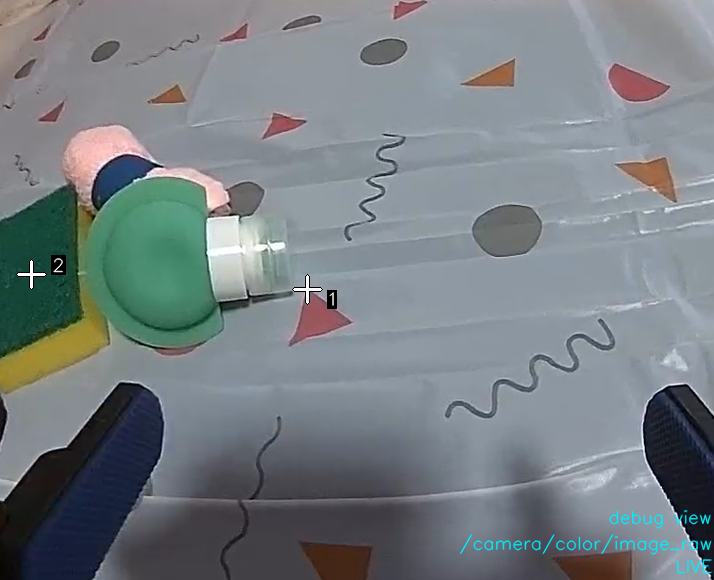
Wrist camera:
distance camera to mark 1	25.8 centimeters
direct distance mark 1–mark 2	14.1 centimeters
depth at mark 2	26.4 centimeters
